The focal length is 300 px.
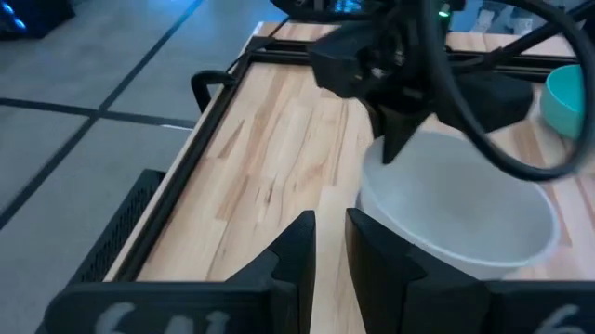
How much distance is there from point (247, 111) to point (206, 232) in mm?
272

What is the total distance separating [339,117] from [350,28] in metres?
0.374

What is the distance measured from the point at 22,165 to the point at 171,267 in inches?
79.50

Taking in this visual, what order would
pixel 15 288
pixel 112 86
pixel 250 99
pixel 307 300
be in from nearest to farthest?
1. pixel 307 300
2. pixel 250 99
3. pixel 15 288
4. pixel 112 86

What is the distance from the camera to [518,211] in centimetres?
25.0

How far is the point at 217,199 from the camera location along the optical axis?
49.2 centimetres

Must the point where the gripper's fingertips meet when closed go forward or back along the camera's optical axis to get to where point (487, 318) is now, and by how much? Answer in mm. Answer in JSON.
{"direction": "back", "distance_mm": 73}

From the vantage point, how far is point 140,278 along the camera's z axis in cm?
41.6

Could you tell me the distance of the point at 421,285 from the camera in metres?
0.056

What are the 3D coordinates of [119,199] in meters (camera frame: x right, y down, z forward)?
(-0.955, 0.153, 1.576)

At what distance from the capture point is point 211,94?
2.179 feet

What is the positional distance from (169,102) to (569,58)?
206.0 centimetres

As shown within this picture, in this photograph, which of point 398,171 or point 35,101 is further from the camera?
point 35,101

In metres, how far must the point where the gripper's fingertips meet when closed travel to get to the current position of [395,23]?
0.169

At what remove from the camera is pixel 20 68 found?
2.475 meters

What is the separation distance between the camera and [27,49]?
8.716 ft

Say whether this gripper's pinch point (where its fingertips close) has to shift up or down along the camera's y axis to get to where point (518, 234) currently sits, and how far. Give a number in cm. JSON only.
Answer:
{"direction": "down", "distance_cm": 3.4}

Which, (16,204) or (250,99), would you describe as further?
(16,204)

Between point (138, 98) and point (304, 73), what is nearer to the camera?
point (304, 73)

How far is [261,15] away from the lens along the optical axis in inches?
110.02

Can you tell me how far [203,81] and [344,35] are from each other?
1.631 feet

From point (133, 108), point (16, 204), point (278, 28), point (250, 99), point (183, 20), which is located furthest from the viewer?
point (183, 20)

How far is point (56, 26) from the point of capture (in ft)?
9.437

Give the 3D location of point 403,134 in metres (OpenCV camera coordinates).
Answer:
(0.091, -0.032, 0.264)

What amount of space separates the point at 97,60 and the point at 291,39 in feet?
8.044

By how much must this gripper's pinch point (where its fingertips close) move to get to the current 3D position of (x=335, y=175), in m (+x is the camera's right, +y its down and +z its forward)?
(0.048, -0.009, 0.396)

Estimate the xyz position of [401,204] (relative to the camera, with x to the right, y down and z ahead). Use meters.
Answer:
(0.102, 0.035, 0.304)
